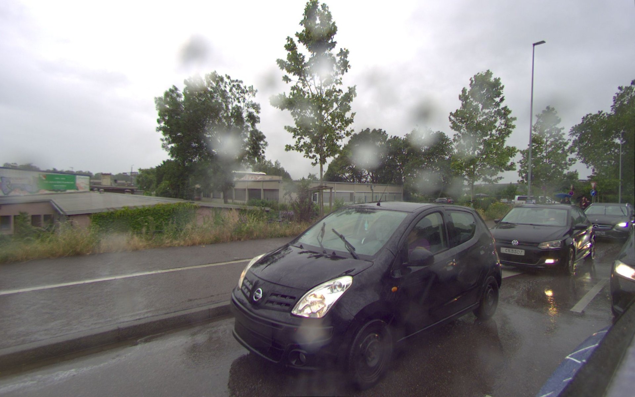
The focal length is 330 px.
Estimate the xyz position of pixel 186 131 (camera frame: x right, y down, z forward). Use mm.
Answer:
(-11452, -5467, 29693)

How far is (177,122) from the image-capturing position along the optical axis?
30363mm

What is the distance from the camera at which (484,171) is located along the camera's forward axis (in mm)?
18885

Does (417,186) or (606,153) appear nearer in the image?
(606,153)

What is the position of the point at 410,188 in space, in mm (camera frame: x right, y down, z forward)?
(18246, -1229, 61668)

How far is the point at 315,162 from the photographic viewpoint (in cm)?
1320

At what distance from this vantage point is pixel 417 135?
66.1 meters

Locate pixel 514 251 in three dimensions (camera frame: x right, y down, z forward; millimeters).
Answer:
(4138, 1127, 6758)

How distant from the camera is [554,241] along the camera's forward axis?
6588 millimetres

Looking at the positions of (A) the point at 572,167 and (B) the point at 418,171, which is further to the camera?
(B) the point at 418,171

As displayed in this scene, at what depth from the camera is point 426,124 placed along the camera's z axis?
6646 centimetres

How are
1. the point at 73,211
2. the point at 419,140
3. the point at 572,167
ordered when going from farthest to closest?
the point at 419,140, the point at 572,167, the point at 73,211

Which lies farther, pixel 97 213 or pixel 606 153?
pixel 606 153

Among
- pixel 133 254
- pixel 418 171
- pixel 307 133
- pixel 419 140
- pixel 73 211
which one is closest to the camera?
pixel 133 254

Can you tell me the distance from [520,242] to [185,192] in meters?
56.7

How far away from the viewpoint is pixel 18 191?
42.7 metres

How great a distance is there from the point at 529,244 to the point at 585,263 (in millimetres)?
2456

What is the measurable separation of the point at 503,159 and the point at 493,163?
601mm

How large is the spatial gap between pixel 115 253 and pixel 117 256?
0.42m

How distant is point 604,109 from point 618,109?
5.22 feet

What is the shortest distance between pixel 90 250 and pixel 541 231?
368 inches

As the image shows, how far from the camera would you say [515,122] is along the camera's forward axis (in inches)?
767

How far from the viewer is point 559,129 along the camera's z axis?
27.4 metres
